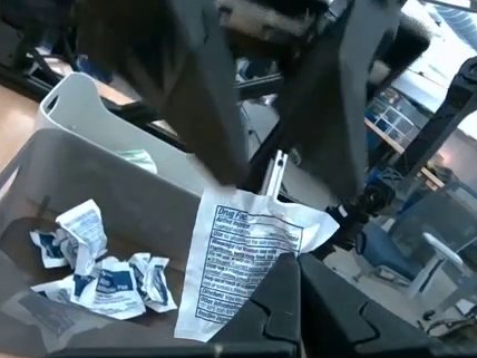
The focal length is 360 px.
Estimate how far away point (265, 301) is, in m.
0.074
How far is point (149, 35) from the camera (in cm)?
11.1
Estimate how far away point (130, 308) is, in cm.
26.9
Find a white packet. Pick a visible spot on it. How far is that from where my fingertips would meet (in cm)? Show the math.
Where the fingertips would meet: at (294, 266), depth ≈ 11.0 cm
White packet: at (80, 221), depth ≈ 26.4 cm
Ahead = object depth − fingertip depth = 26.4 − 11.0 = 15.4 cm
Right of the fingertips ≈ -14.2 cm
Down from the fingertips ≈ -0.6 cm
Distance = √(ahead² + right² + down²) = √(15.4² + (-14.2)² + (-0.6)²) = 21.0 cm
